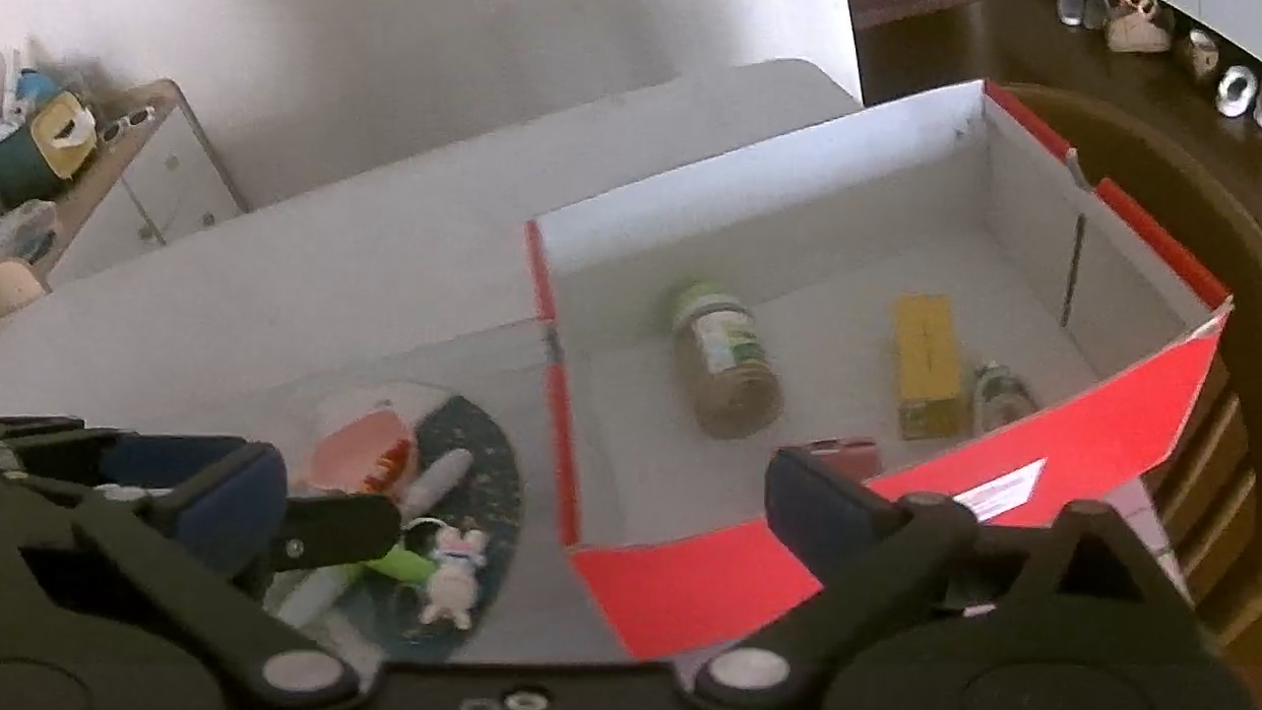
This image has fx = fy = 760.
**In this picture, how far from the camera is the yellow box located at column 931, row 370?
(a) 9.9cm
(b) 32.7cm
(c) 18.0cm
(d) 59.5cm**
b

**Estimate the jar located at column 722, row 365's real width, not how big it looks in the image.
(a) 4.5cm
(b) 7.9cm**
a

